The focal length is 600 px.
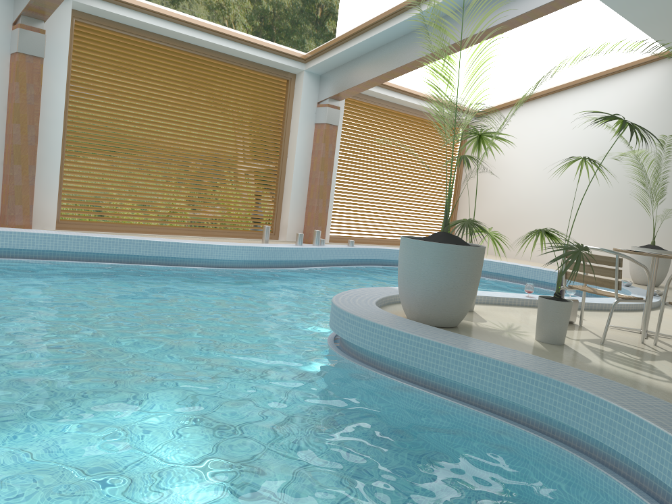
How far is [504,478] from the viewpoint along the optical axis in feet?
8.65

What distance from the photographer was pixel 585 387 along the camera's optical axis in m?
3.00

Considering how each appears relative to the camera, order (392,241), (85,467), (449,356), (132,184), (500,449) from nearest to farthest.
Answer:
(85,467), (500,449), (449,356), (132,184), (392,241)

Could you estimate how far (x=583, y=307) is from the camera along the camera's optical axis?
17.5 ft

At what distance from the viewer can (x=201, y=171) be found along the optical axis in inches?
396

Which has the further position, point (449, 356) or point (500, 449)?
point (449, 356)

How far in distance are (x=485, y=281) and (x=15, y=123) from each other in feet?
24.8

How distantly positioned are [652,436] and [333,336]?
9.04 ft

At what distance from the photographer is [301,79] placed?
34.8 ft

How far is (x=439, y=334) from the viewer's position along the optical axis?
3.88m

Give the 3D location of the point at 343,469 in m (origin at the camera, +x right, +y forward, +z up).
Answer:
(0.03, 2.54, -0.92)

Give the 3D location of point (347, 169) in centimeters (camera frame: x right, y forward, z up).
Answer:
(24, 1226, 170)

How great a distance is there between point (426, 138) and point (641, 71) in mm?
4523

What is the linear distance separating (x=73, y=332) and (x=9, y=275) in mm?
2355

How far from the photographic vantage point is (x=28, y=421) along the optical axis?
266cm

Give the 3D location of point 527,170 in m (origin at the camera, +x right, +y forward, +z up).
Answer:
(4.23, 13.23, 1.81)

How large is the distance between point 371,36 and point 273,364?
22.6 feet

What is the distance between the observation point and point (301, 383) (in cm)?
364

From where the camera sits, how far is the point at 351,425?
3051mm

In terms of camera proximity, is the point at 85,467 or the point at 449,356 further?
the point at 449,356

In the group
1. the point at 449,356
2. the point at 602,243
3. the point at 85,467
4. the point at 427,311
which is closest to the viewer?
the point at 85,467

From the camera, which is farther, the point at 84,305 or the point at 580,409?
the point at 84,305

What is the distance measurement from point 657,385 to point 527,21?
606 centimetres
